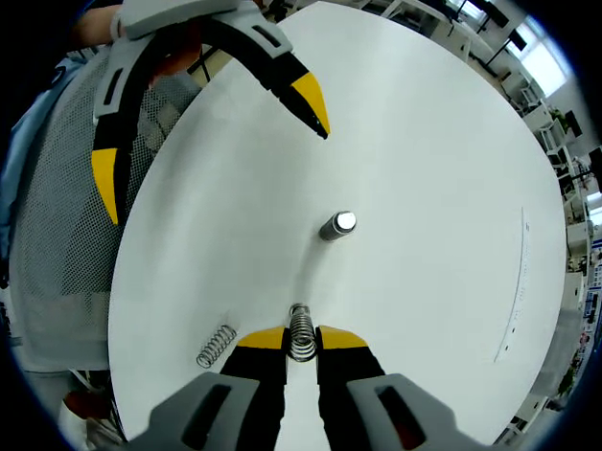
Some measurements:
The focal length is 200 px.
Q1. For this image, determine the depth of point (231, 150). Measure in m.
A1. Estimated at 0.193 m.

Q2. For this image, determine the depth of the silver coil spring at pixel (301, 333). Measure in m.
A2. Estimated at 0.106 m.

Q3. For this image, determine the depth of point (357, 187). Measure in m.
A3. Estimated at 0.192 m.

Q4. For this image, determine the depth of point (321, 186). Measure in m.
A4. Estimated at 0.190 m.

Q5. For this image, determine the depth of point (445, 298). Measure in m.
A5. Estimated at 0.176 m.

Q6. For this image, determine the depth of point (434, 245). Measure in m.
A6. Estimated at 0.186 m.

